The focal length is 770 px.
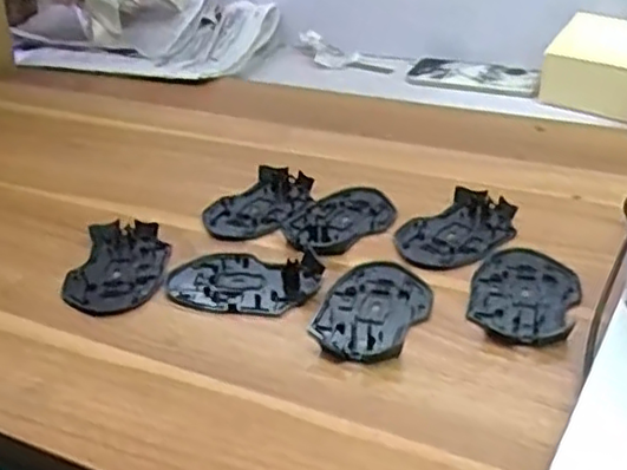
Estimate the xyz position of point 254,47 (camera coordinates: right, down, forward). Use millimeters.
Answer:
(-85, -270, 1109)

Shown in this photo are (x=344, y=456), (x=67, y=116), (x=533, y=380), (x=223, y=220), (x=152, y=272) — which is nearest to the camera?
(x=344, y=456)

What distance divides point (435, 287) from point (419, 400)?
11.4cm

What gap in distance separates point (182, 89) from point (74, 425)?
58.9 centimetres

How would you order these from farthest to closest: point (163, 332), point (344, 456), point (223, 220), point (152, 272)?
point (223, 220) > point (152, 272) > point (163, 332) > point (344, 456)

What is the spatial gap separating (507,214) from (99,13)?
2.284 feet

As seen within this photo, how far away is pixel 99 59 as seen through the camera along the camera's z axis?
119.0 centimetres

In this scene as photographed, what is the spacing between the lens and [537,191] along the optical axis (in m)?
0.675

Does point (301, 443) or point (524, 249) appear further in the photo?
point (524, 249)

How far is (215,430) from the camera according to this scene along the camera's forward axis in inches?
18.13

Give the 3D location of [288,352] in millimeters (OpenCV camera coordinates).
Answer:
(-17, 79, 519)

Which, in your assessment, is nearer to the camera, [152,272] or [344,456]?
[344,456]

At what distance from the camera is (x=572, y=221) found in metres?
0.641

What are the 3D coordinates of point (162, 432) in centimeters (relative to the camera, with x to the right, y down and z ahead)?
(-9.1, 11.9, 46.1)

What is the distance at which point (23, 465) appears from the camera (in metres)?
0.479

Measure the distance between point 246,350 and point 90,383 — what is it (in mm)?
105

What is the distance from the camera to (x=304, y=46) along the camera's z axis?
1.127 meters

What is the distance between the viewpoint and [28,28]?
124.3 centimetres

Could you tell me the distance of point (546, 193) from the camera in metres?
0.674

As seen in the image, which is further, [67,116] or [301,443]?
[67,116]

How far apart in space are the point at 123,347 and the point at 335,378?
0.150 meters

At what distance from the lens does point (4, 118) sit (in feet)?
2.692

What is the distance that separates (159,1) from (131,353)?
2.482ft
